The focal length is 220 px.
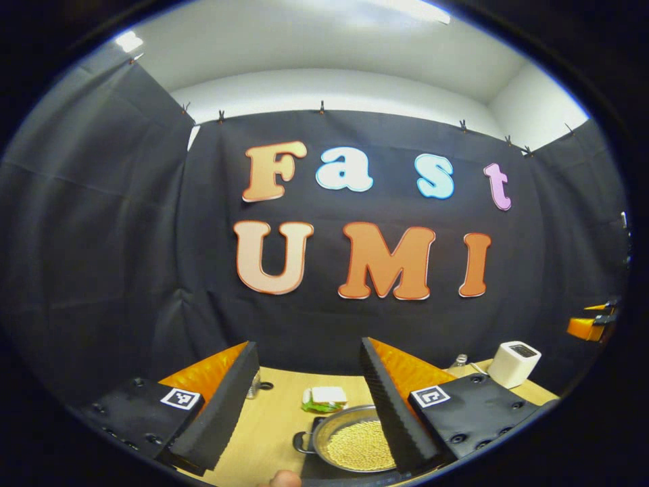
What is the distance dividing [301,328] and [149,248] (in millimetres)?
694

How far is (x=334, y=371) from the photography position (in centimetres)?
75.3

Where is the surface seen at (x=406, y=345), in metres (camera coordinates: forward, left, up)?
(0.752, -0.348, -0.467)

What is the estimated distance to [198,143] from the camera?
910 mm

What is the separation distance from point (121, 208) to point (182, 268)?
422mm

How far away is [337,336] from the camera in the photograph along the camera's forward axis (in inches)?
30.50

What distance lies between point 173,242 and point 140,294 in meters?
0.32

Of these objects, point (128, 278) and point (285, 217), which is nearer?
point (128, 278)

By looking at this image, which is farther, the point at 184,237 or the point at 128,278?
the point at 184,237

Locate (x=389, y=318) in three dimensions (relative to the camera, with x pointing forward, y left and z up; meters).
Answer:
(0.771, -0.257, -0.326)

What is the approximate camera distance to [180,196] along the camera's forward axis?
0.83m

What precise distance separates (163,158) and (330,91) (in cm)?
102.7

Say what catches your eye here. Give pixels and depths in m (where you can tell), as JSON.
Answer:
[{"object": "small dark loop handle", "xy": [299, 443]}, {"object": "wooden table", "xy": [276, 419]}, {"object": "metal pot", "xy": [353, 443]}, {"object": "sandwich", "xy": [324, 398], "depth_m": 0.489}, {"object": "white box appliance", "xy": [514, 363]}]

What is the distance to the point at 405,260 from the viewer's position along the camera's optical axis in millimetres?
787

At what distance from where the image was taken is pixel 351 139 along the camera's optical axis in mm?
893

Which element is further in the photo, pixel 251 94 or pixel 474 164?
pixel 251 94

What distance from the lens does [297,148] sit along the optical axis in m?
0.91

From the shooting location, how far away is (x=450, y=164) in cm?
83.1
